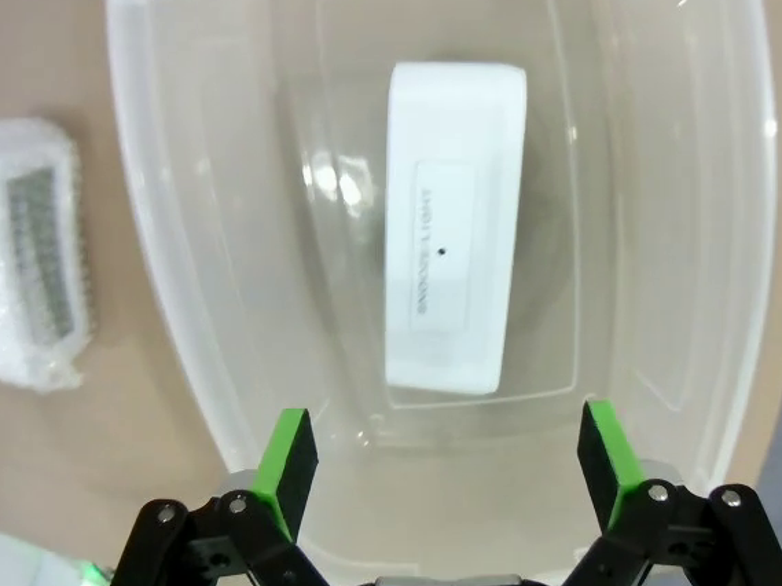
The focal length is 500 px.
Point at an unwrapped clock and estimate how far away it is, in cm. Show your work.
Pixel: (451, 260)
Edge pixels: (385, 223), (515, 231)
Span in pixels = sqrt((515 - 385)^2 + (231 - 223)^2) = 130 px
Real span: about 4.7 cm
Depth = focal length * real span / span in pixels = 500 * 4.7 / 130 = 18.1 cm
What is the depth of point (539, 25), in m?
0.22
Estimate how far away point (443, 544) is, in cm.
34.0
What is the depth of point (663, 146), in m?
0.21
